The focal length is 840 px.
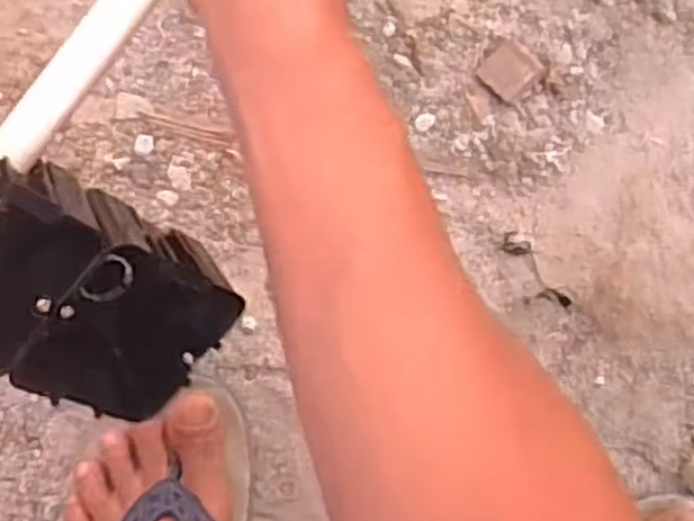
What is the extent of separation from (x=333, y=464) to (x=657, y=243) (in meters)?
0.315

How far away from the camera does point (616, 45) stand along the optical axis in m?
0.506

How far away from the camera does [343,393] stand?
0.264 meters

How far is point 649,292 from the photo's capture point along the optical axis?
51.0 centimetres

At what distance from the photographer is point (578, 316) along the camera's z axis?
52.8 centimetres

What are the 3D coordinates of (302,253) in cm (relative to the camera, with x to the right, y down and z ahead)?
(-1.4, -0.3, 26.9)

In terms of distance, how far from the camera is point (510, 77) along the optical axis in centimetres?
50.9

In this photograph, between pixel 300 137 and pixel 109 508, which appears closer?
pixel 300 137

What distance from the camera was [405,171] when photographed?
26.4 centimetres

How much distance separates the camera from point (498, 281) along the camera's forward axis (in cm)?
53.2

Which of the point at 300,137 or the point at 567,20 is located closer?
the point at 300,137

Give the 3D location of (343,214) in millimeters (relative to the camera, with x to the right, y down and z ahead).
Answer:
(-1, -15, 262)

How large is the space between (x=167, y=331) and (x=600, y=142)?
300 millimetres

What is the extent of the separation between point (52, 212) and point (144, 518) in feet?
0.915

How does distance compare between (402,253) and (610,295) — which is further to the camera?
(610,295)

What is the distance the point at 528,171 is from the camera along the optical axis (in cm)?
52.7

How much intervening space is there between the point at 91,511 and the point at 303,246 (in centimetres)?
32.2

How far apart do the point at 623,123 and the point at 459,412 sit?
1.051 ft

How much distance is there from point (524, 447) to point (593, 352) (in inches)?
11.72

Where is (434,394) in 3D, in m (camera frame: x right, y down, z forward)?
(0.026, 0.040, 0.255)

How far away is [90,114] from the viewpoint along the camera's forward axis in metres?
0.532
